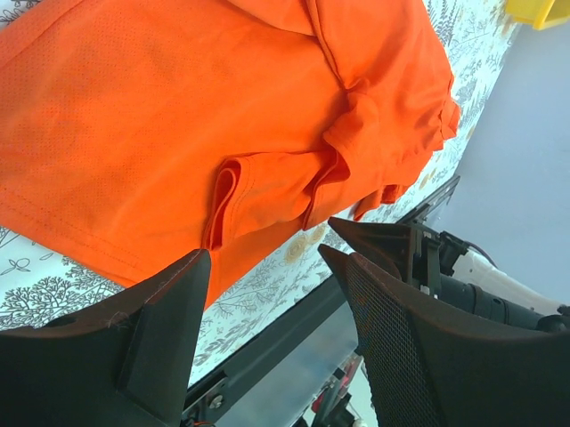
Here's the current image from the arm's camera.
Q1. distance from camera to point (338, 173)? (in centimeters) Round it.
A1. 31 centimeters

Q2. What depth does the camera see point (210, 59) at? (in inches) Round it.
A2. 8 inches

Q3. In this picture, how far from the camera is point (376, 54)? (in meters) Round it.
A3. 0.29 meters

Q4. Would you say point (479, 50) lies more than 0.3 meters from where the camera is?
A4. yes

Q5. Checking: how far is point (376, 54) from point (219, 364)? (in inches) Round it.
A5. 15 inches

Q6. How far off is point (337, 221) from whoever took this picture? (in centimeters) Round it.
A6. 34 centimeters

